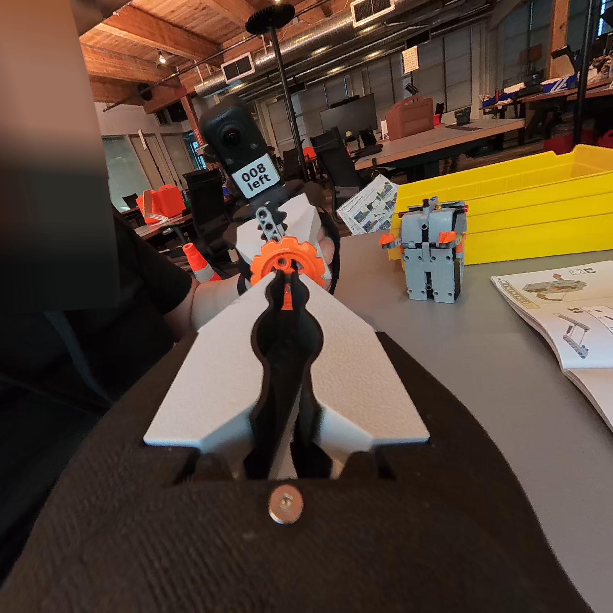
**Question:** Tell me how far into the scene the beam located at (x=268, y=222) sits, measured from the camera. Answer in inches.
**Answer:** ~6.7 inches

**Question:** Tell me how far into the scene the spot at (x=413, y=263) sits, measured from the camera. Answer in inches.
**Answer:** ~14.9 inches

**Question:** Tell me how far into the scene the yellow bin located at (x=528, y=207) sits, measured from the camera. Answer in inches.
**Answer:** ~15.2 inches

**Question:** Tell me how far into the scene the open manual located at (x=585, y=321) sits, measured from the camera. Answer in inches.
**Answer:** ~10.6 inches

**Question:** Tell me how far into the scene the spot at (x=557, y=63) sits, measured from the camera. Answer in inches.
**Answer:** ~134.6 inches

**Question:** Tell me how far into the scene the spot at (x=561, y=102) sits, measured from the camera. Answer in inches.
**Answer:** ~132.6 inches

